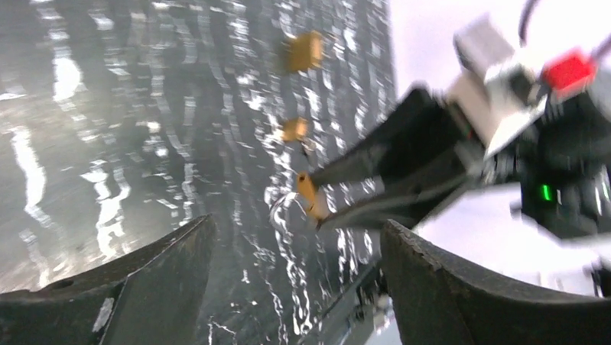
Is the point at (424, 244) less than 16cm out from the lens?
Answer: Yes.
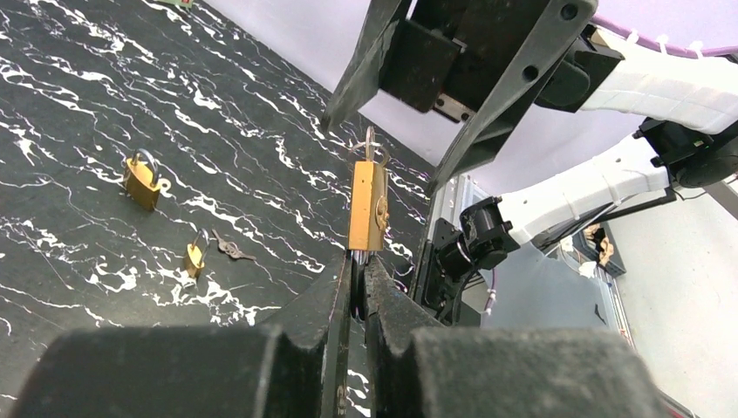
Is the point at (133, 124) less than 20cm out from the lens?
Answer: No.
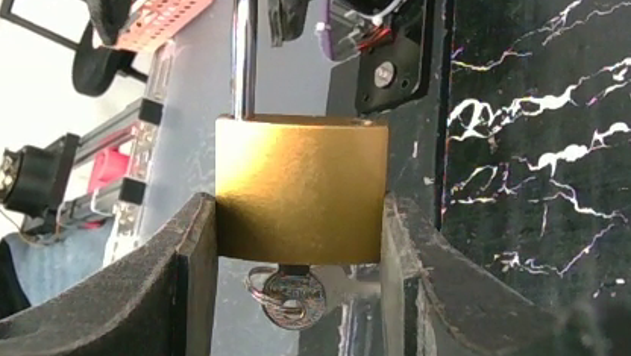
Is the point at (428, 267) less than 20cm out from the lens?
Answer: Yes.
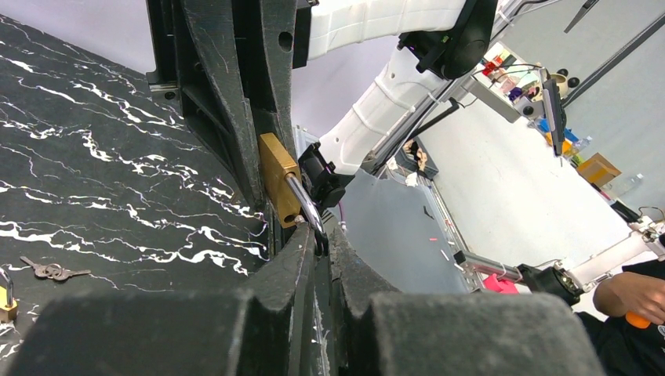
Is the point at (71, 208) less than 26cm out from the lens?
Answer: No.
